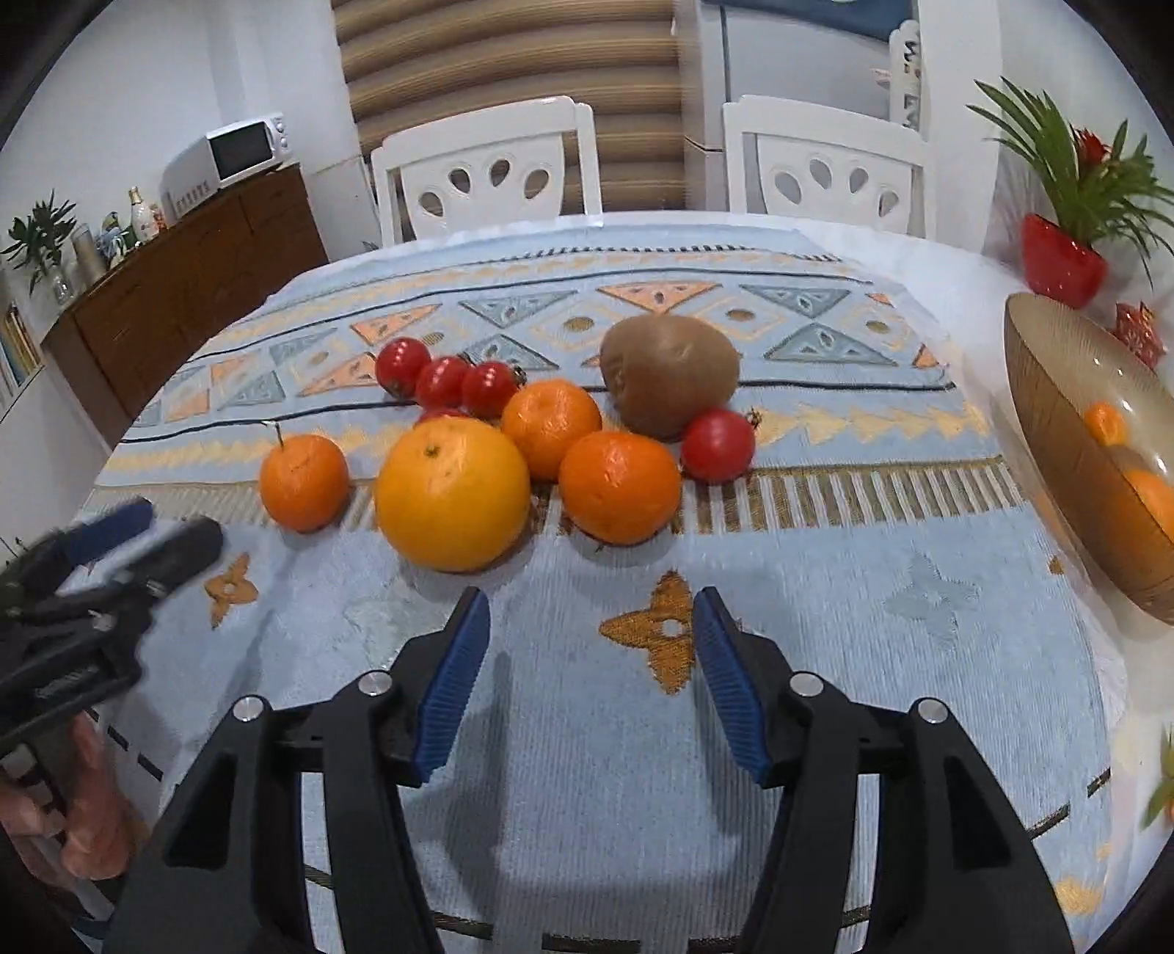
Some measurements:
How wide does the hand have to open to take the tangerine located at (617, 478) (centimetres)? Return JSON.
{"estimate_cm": 4.1}

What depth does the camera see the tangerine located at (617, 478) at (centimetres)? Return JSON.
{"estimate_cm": 14.4}

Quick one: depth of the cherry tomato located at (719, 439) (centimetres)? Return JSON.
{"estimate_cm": 16.4}

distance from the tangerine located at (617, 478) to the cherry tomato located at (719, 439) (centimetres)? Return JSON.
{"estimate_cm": 4.7}

